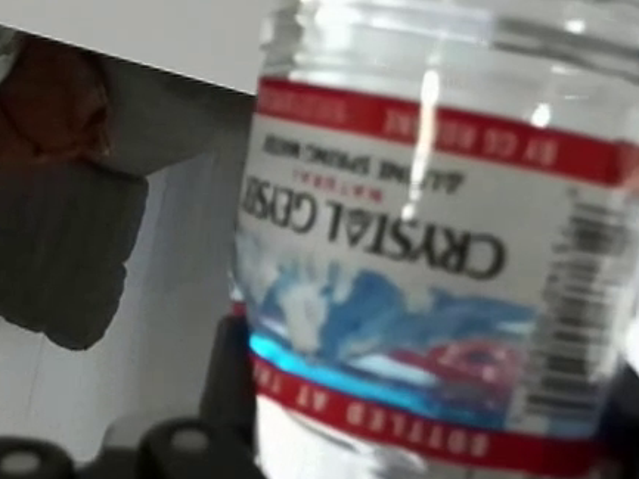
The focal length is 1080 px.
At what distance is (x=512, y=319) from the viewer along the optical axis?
0.390ft

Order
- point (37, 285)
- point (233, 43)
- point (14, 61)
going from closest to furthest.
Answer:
1. point (233, 43)
2. point (14, 61)
3. point (37, 285)

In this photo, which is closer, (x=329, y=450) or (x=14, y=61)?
(x=329, y=450)

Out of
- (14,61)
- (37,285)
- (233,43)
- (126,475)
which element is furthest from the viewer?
(37,285)

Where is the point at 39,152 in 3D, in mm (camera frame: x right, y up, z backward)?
(-387, 120, -1458)

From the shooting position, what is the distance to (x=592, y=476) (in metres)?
0.106

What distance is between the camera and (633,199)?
12.2 centimetres

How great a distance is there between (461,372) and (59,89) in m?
1.275

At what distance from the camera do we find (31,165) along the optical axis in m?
1.521

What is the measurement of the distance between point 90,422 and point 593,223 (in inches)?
74.20

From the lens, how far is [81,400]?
1.918 meters

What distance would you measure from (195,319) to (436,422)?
1.860m

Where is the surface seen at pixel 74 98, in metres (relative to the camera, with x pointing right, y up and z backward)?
(-0.308, 0.178, -1.332)

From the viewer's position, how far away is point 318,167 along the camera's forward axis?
12.3cm

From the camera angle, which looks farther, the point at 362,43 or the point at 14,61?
the point at 14,61

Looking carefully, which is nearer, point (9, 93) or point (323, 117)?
point (323, 117)

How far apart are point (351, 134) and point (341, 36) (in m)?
0.011

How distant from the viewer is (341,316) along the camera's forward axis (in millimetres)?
121

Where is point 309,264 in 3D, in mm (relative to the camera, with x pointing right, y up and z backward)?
(-1, -3, -124)

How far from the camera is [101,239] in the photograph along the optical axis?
1.628 meters

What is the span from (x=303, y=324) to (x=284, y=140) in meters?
0.022

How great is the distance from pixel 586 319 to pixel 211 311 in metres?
1.864

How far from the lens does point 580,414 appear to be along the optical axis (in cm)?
12.3
